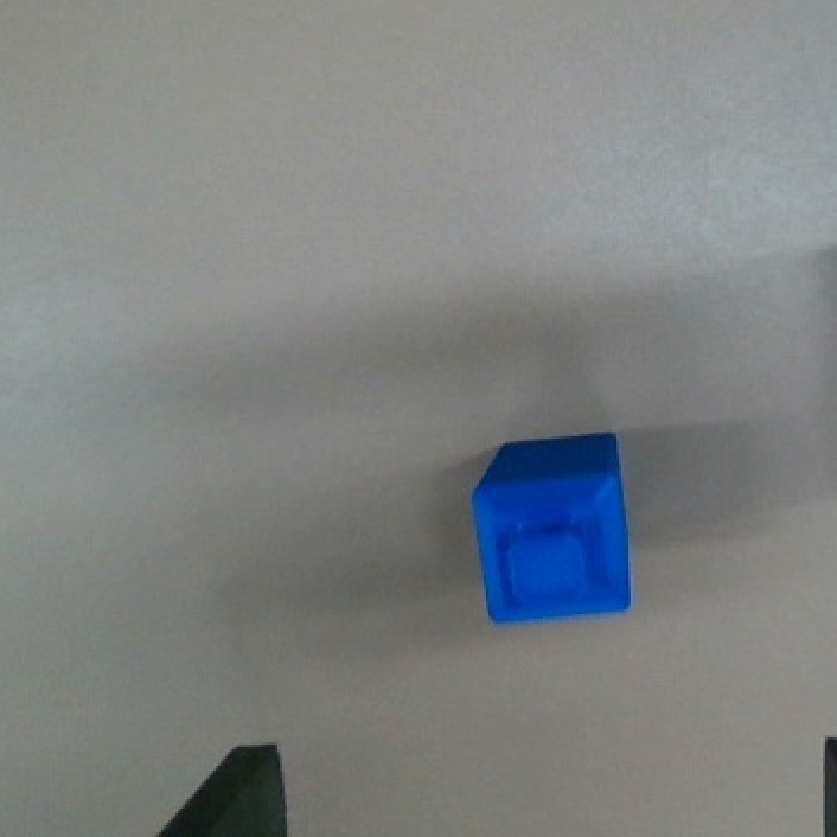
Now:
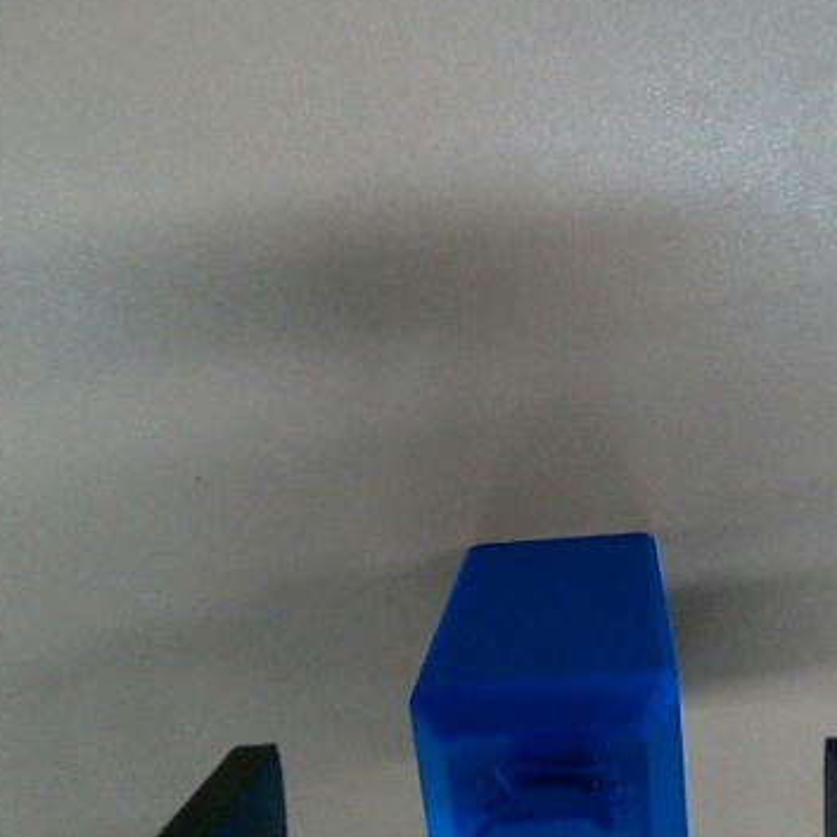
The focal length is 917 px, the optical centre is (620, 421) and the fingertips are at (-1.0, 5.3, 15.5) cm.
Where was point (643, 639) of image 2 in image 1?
[601, 463]
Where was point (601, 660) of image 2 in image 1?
[575, 473]
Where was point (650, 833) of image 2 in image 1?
[605, 566]
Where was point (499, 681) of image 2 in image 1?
[519, 484]
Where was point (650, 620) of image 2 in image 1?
[608, 460]
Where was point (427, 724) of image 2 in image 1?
[481, 504]
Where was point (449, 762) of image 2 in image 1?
[492, 526]
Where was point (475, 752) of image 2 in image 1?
[506, 521]
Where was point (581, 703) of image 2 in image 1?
[564, 491]
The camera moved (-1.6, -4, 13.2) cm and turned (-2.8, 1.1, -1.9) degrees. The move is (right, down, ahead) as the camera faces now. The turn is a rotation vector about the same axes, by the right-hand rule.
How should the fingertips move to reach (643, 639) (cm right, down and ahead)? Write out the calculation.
In image 1: (601, 463)
Lens distortion: small
With the camera's turn undone = (601, 463) rotated by (2.8, -1.1, 1.9) degrees = (583, 417)
Parallax in y = 417 - 639 = -222 px
Pixels from centre = 417 - 421 = -4 px
Depth = (focal length * move down - pixels from centre * move ahead) / parallax = (917 * (-4) - (-4) * 13.2) / (-222) = (-3668 - (-52.8)) / (-222) = -3615.2 / (-222) = 16.3 cm
Right of the camera = (x - centre x) * depth / focal length = (643 - 620) * 16.3 / 917 = 0.4 cm
Down from the camera = (y - centre y) * depth / focal length = (639 - 421) * 16.3 / 917 = 3.9 cm
From the fingertips = (right, down, depth) - fingertips = (0.4, 3.9, 16.3) - (-1.0, 5.3, 15.5) = (1.4, -1.4, 0.8) cm
Between the fingers? maybe
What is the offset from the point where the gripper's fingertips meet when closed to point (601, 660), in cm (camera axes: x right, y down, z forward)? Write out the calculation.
In image 1: (575, 473)
Lens distortion: small
With the camera's turn undone = (575, 473) rotated by (2.8, -1.1, 1.9) degrees = (556, 426)
Parallax in y = 426 - 660 = -234 px
Pixels from centre = 426 - 421 = 5 px
Depth = (focal length * move down - pixels from centre * move ahead) / parallax = (917 * (-4) - 5 * 13.2) / (-234) = (-3668 - 66) / (-234) = -3734 / (-234) = 16.0 cm
Right of the camera = (x - centre x) * depth / focal length = (601 - 620) * 16.0 / 917 = -0.3 cm
Down from the camera = (y - centre y) * depth / focal length = (660 - 421) * 16.0 / 917 = 4.2 cm
From the fingertips = (right, down, depth) - fingertips = (-0.3, 4.2, 16.0) - (-1.0, 5.3, 15.5) = (0.7, -1.1, 0.5) cm
Between the fingers? maybe
